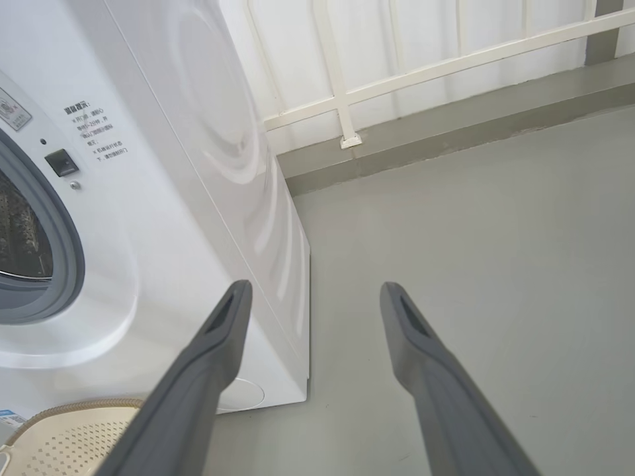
The range from the camera to the point at [507, 371] is 18 in.
The estimated depth of the point at [135, 209] from the camera is 11 in.
The depth of the point at [75, 94] is 9 in.
The distance from the camera to the point at [219, 135] is 15 in.
The depth of the point at [352, 171] is 39 in.
Between the point at [232, 100] and the point at [630, 138], the one more in the foreground is the point at [232, 100].
Measured point to point, the point at [232, 100] and the point at [352, 171] are 23 in apart.
Taking depth into account, the point at [75, 94] and the point at [135, 209] are 4 in apart.
